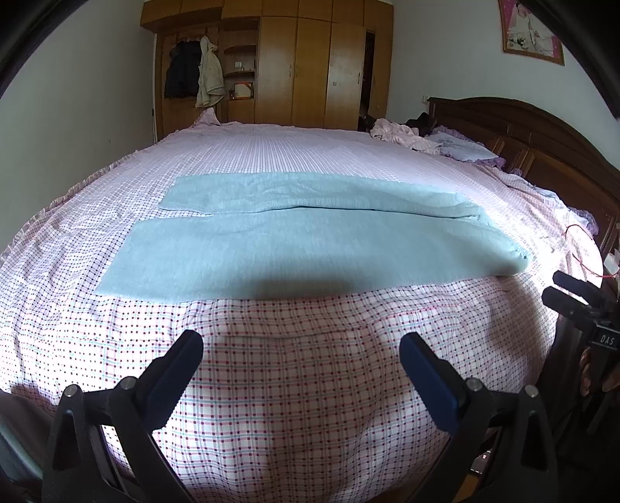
Estimate the real-world distance between pixel (272, 117) and pixel (324, 357). No need to be exact. Tell me briefly.
112 inches or so.

Tell me how far into the scene pixel (324, 357) sits, measured from the camera. No need to be exact. Tell me briefly.
That's 7 inches.

Would you say pixel (272, 117) sits under 200 inches away from the camera?
Yes.

